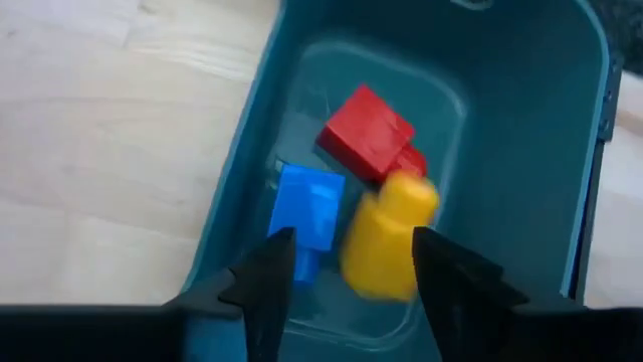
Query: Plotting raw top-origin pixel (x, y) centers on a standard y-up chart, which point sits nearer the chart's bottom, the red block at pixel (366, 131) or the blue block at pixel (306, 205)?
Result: the red block
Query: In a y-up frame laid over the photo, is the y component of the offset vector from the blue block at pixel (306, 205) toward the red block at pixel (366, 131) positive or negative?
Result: positive
